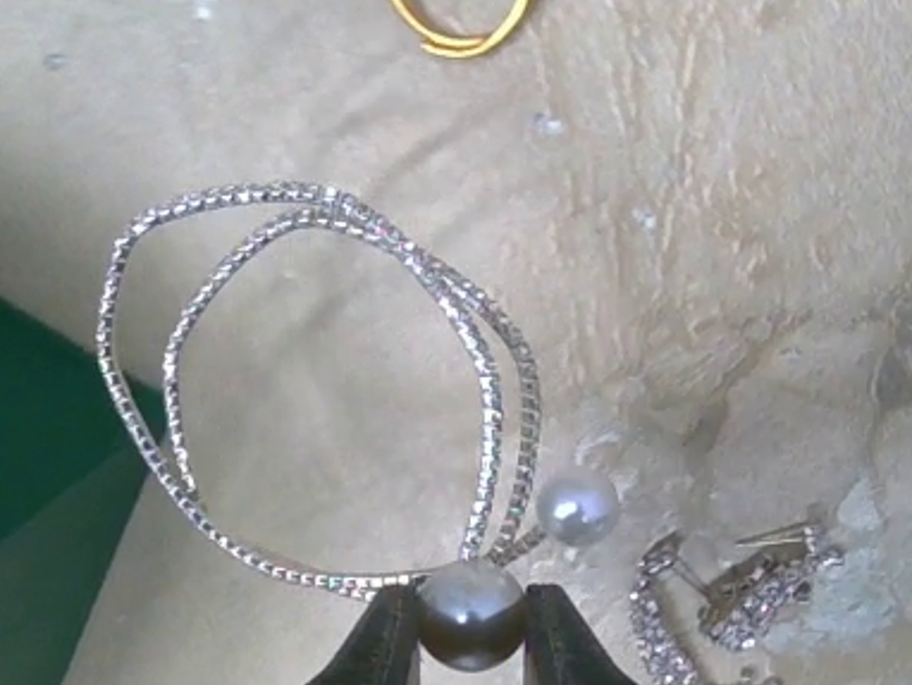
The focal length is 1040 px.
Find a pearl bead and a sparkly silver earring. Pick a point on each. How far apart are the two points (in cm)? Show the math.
Pearl bead: at (469, 593), depth ≈ 13.6 cm
Sparkly silver earring: at (765, 585), depth ≈ 17.3 cm
Difference across the image ≈ 4.9 cm
Depth difference = 17.3 − 13.6 = 3.7 cm
Straight-line distance = √(difference across the image² + depth difference²) = √(4.9² + 3.7²) = 6.1 cm
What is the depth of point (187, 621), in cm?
20.9
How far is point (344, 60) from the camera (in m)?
0.152
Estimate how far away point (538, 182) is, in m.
0.153
